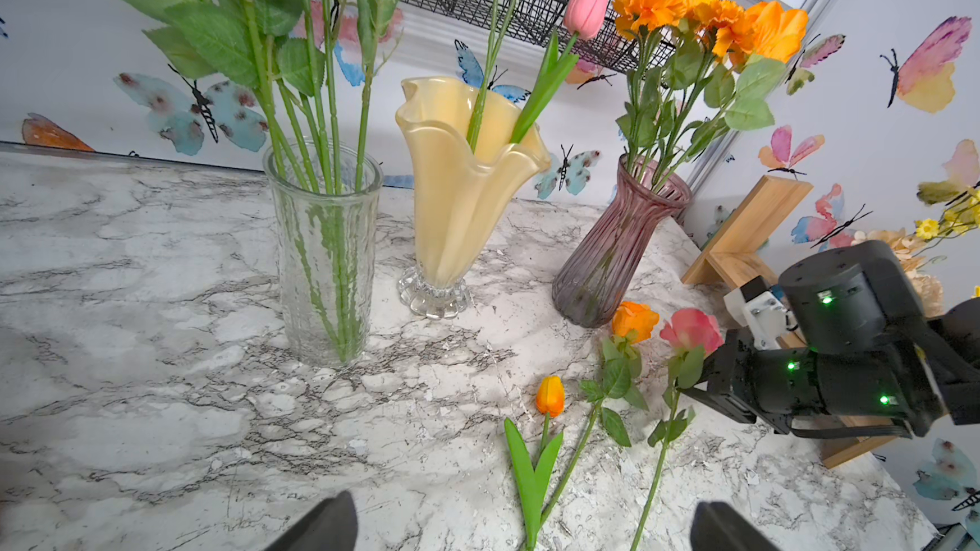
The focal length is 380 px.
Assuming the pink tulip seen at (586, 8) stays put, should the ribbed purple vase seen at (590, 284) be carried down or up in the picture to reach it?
up
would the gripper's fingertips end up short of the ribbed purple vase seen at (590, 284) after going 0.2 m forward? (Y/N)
Y
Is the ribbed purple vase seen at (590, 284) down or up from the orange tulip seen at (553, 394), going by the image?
up
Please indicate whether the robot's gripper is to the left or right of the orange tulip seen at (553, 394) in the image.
left
